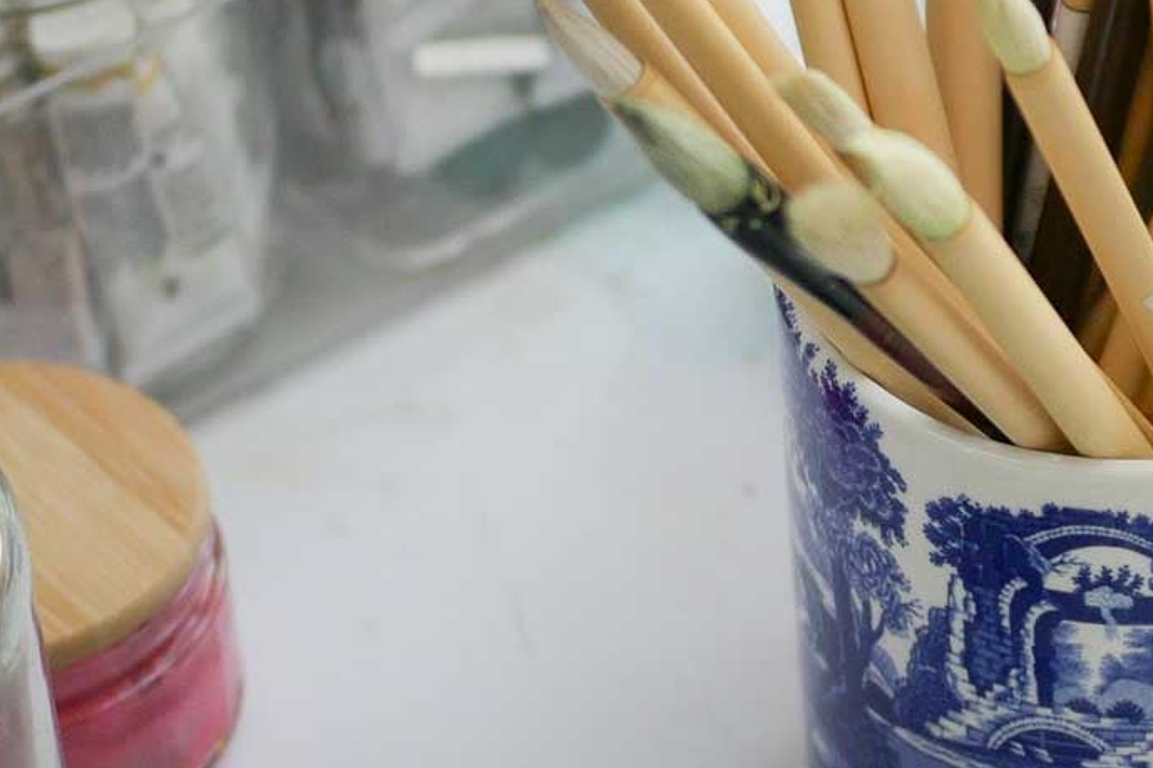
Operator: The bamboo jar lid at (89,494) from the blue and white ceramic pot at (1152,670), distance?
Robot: About 180 millimetres
